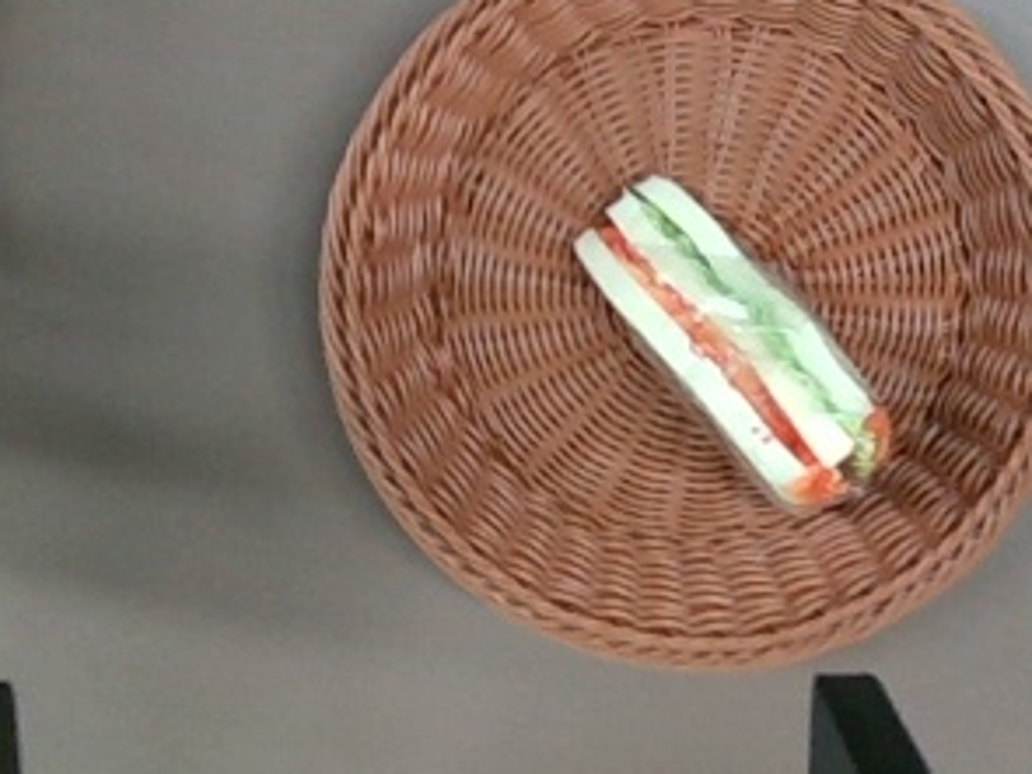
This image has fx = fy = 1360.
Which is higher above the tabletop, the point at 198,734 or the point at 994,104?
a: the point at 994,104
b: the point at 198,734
a
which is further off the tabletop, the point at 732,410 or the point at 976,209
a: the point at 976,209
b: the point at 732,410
b
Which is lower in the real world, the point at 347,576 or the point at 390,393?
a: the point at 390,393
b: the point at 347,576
b
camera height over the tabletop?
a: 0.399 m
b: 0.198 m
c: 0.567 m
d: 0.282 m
c
